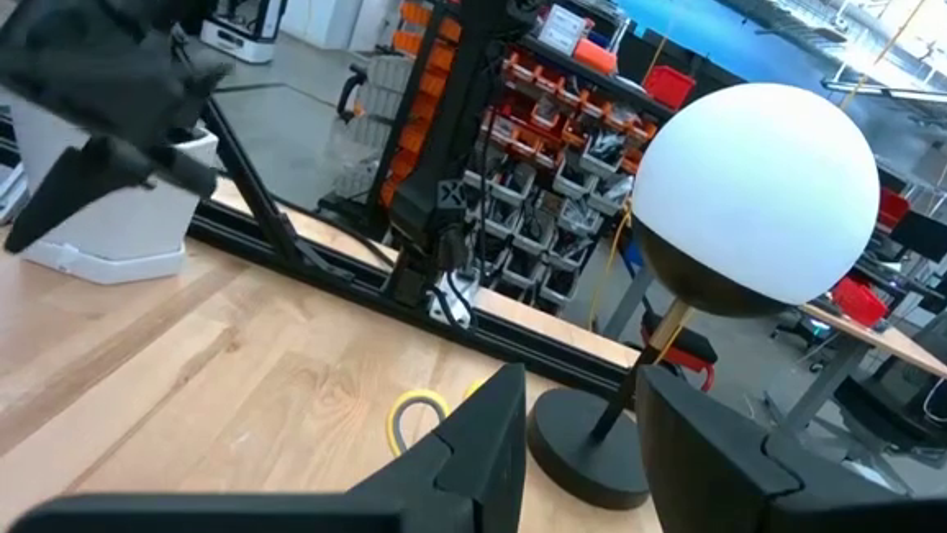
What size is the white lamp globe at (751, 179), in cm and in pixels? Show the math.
Real size ≈ 17.7 cm
Endpoints: (729, 89), (783, 304)
Apparent size = √((783 - 729)² + (304 - 89)²) = 222 px
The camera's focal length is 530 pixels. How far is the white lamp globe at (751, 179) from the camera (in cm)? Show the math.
Depth = focal length × real size / apparent size = 530 × 17.7 / 222 = 42.3 cm
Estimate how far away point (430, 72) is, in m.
2.370
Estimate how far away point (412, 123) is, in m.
2.494
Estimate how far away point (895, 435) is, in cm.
261.4
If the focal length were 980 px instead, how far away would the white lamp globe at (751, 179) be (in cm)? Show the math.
Depth = focal length × real size / apparent size = 980 × 17.7 / 222 = 78.1 cm
